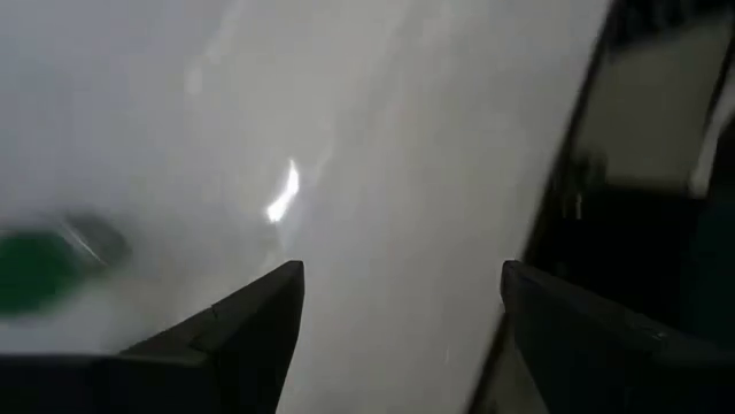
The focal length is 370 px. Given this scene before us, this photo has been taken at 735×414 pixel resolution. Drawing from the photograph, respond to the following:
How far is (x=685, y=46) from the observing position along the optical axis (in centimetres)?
65.1

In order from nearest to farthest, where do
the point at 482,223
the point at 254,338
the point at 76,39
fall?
the point at 254,338
the point at 76,39
the point at 482,223

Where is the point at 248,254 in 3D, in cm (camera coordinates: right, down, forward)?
(-10.3, 3.7, 31.5)

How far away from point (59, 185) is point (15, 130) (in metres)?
0.044

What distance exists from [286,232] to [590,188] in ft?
1.080

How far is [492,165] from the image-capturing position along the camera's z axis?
0.418 metres

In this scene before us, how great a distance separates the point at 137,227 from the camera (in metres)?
0.282

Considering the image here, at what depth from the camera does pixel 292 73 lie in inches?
12.92

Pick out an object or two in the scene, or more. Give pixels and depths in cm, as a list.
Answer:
- green-lidded jar (35, 270): 17.3 cm

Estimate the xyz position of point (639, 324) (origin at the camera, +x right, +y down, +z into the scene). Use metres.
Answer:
(0.049, 0.021, 0.067)

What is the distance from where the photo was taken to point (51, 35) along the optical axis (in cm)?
26.0

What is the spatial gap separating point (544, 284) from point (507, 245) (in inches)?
14.20

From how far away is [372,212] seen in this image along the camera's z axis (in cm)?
36.0

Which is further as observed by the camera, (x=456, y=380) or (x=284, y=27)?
(x=456, y=380)

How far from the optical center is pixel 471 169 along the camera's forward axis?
1.334ft

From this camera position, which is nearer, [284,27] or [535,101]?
[284,27]

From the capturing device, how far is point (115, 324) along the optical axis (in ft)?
0.908

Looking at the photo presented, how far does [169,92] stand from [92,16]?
0.070 metres
